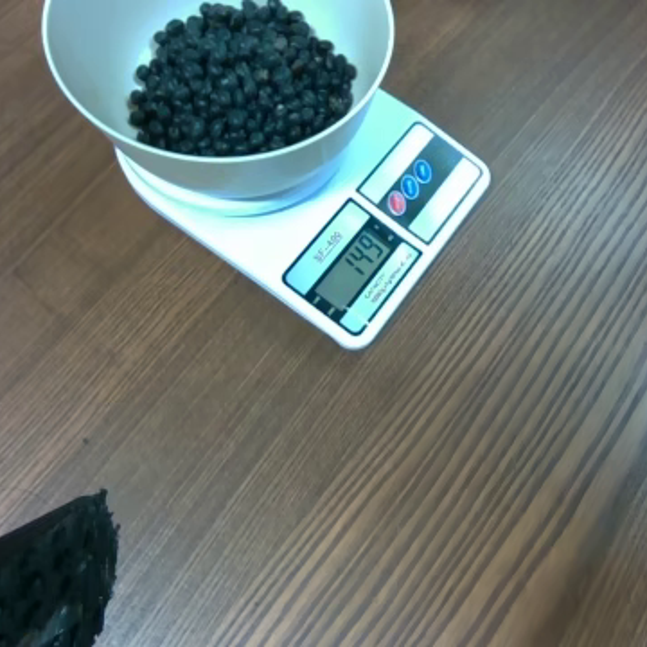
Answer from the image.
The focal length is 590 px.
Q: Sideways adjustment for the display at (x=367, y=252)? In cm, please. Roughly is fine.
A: Left: 2 centimetres
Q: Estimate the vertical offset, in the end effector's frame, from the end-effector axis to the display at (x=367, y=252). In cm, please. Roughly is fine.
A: Down: 4 centimetres
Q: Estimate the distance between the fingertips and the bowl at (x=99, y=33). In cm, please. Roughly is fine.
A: 32 centimetres
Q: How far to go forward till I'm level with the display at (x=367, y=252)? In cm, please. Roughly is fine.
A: 26 centimetres
